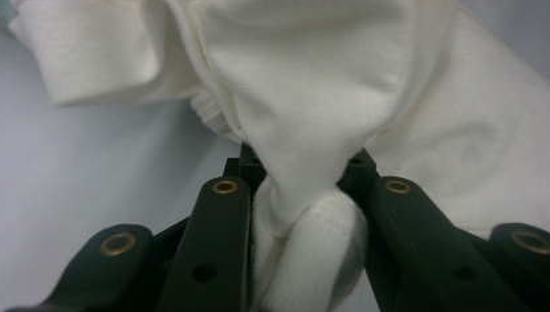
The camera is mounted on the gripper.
From pixel x=362, y=120, how far is pixel x=227, y=201, in centimetres? Round it.

4 cm

Report the depth value at pixel x=362, y=120. (Unit: centimetres) Round it.

6 cm

From where this photo was taken, how far away is pixel x=443, y=226, in centimetres? Round it.

6 cm

Judging from the image, how far is pixel x=127, y=230 from pixel x=288, y=158, in centimetres? Round it.

4 cm

